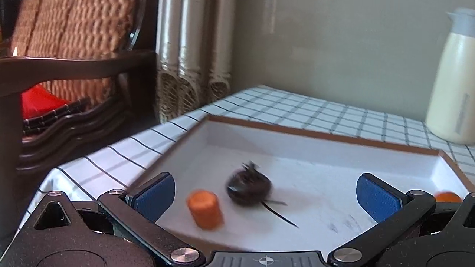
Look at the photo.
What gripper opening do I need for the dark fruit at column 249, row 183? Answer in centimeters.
4
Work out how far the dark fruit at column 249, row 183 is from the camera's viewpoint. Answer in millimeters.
254
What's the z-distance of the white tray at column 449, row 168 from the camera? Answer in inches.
11
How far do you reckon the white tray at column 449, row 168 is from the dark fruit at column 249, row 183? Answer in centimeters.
25
